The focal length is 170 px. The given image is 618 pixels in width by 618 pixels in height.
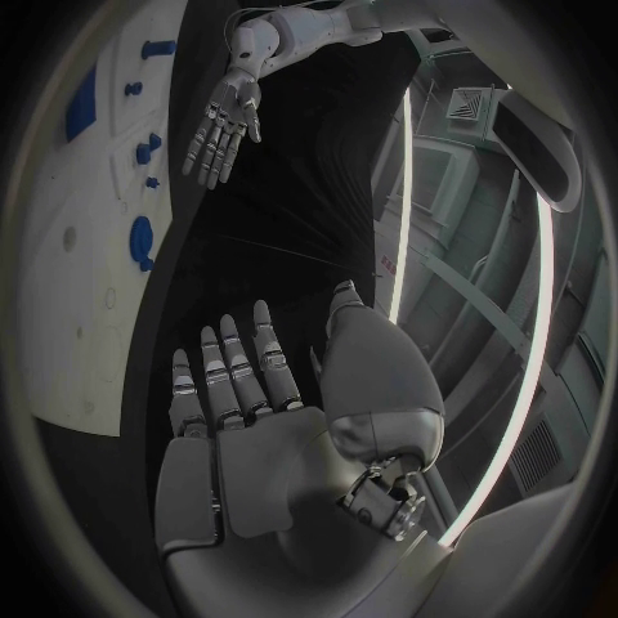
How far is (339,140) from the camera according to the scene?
0.803 meters

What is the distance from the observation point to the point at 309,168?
77.4cm

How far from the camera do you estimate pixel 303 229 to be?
85.8cm

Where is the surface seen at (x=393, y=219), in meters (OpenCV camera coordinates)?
(1.005, -0.804, 1.723)

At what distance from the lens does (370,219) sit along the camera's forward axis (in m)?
1.018

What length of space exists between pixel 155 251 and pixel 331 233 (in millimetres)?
806

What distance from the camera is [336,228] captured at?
0.910 m

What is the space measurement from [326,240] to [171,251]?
0.718 m

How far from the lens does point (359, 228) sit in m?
0.982

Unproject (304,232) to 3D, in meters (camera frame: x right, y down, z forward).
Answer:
(0.000, -0.312, 0.860)

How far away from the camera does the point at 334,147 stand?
2.633ft

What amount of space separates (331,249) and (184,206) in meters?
0.714

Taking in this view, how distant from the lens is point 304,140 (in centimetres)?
73.6

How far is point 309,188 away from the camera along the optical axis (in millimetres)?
800

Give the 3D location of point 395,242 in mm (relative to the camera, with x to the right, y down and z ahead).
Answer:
(1010, -580, 1716)

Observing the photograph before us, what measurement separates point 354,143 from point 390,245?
115.3 cm
